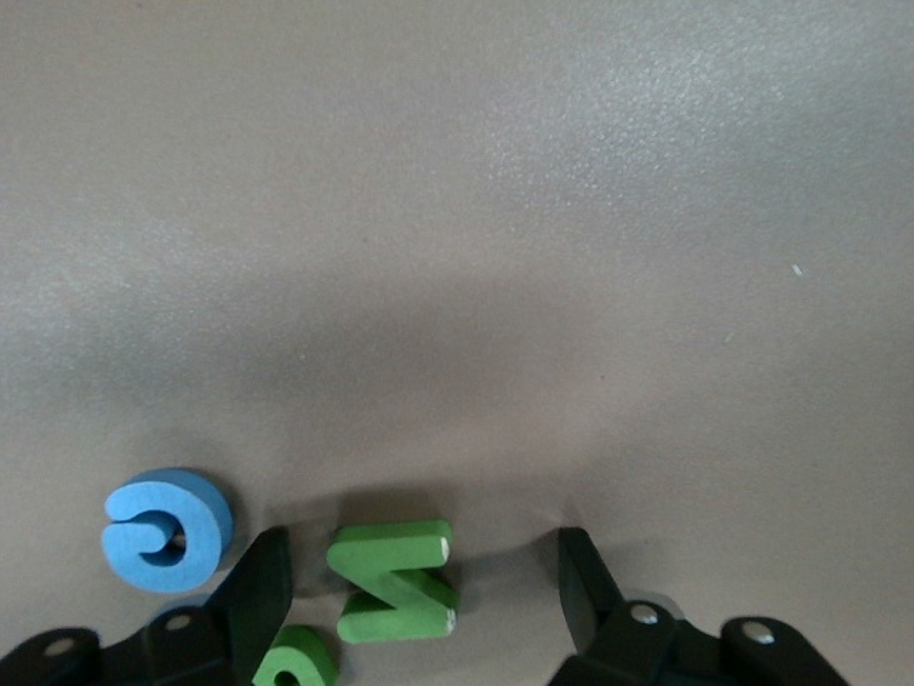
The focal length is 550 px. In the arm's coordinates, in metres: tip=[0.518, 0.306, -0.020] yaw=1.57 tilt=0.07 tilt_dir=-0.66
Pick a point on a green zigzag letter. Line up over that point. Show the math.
Green zigzag letter: pixel (407, 606)
Spot straight below the gripper: (423, 546)
Error right in the picture ≈ -0.003 m
Error up in the picture ≈ -0.005 m
Picture right, in the arm's axes = (cos(yaw), sin(yaw)) = (cos(1.57), sin(1.57)) = (0.001, 1.000)
Picture up, in the arm's axes = (-sin(yaw), cos(yaw)) = (-1.000, 0.001)
Move = error right × picture right + error up × picture up = -0.003 × (0.001, 1.000) + (-0.005) × (-1.000, 0.001) = (0.005, -0.003) m
Target = tip + move = (0.518, 0.306) + (0.005, -0.003) = (0.523, 0.303) m
Length of the move = √(0.005² + (-0.003)²) = 0.006 m
Lined up before moving (within 0.02 m)? 0.006 < 0.02, so yes
